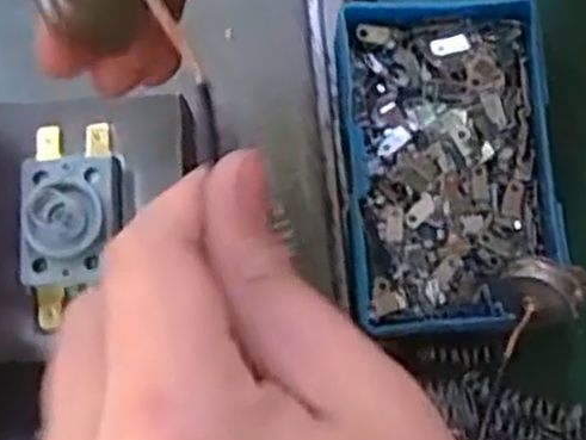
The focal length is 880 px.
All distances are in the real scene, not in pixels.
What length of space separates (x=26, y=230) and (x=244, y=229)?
10.8cm

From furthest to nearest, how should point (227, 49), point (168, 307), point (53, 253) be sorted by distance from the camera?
point (227, 49) > point (53, 253) > point (168, 307)

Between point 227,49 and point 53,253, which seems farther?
point 227,49

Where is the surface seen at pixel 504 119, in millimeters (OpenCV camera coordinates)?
(75, -36, 313)

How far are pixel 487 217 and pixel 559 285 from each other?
4.9 cm

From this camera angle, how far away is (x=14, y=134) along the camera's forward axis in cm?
27.3

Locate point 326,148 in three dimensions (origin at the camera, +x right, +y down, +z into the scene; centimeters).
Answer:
(1.1, -2.4, 30.1)

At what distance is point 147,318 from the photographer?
151mm

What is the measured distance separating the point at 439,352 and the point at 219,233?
0.497 ft

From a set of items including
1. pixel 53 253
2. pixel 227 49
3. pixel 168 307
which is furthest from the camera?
pixel 227 49

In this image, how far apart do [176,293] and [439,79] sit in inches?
7.44

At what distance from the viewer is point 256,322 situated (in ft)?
0.533

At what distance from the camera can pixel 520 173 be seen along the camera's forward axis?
31.0 cm

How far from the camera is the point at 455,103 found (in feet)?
1.034

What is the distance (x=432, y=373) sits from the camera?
0.300 meters

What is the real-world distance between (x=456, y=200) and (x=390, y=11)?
0.070 meters

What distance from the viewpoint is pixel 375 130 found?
0.316 m

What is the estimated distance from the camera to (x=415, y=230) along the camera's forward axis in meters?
0.311

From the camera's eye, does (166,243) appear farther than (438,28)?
No

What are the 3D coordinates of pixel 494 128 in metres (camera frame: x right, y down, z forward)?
(0.072, -0.033, 0.313)

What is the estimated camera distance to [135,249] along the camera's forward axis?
162 mm

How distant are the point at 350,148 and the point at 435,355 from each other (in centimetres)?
7.7
